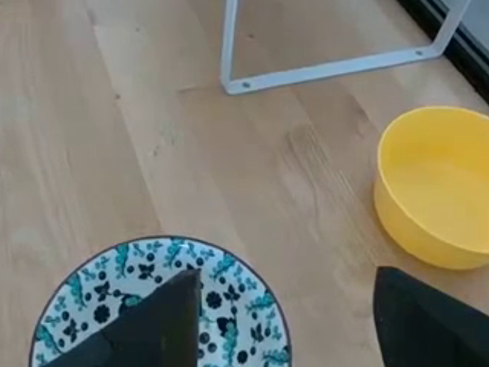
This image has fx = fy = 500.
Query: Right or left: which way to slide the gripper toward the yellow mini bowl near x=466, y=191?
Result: Right
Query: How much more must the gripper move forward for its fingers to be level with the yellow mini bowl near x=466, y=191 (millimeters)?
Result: 250 mm
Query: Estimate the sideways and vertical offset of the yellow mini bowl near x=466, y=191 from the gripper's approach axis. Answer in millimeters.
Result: Right: 159 mm / down: 64 mm
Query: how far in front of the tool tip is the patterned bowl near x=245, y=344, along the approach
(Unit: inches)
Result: 5.0 in
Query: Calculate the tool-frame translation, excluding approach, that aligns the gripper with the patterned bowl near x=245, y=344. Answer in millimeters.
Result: Left: 6 mm / down: 108 mm
